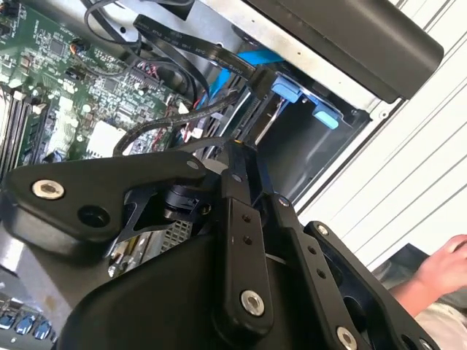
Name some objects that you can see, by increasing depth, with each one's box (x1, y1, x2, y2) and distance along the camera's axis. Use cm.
- black cable: [134, 15, 255, 79]; 16.1 cm
- blue plastic latch: [271, 77, 301, 104]; 16.6 cm
- blue plastic latch: [309, 96, 340, 130]; 17.3 cm
- black cable: [70, 44, 136, 78]; 29.5 cm
- green circuit board: [0, 5, 189, 166]; 32.1 cm

